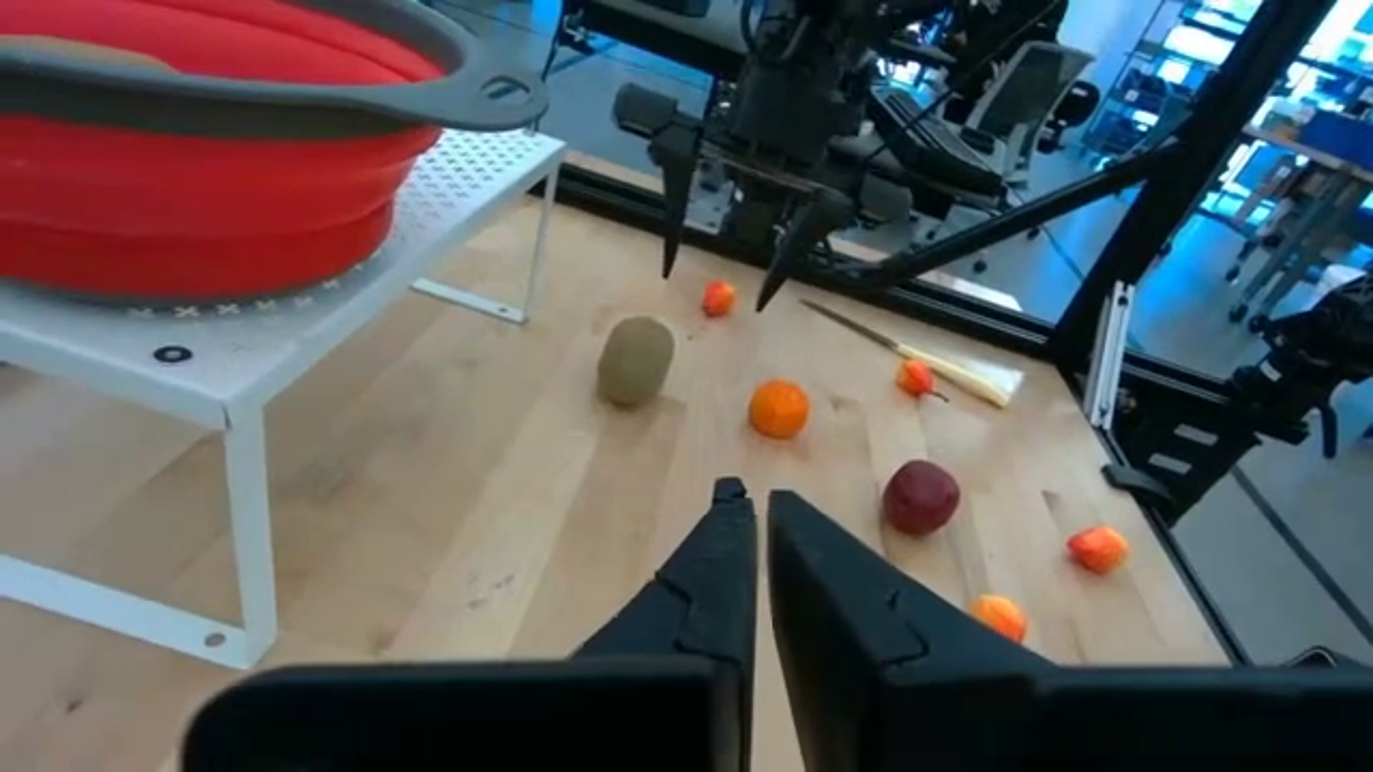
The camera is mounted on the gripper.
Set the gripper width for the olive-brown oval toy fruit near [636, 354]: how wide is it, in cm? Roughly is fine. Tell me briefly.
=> Roughly 4 centimeters.
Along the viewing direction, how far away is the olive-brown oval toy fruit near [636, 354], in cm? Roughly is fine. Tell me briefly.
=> Around 46 centimeters.
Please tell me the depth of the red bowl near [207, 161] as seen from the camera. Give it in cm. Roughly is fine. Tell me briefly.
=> The red bowl near [207, 161] sits about 17 centimeters away.
